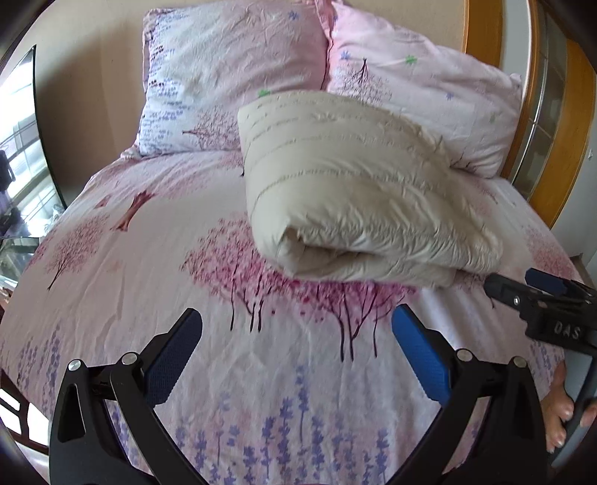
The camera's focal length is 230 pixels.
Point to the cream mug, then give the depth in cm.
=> Not in this picture
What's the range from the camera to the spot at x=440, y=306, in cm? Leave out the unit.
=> 18.2
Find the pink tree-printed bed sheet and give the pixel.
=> x=157, y=284
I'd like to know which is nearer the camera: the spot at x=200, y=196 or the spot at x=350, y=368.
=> spot at x=350, y=368
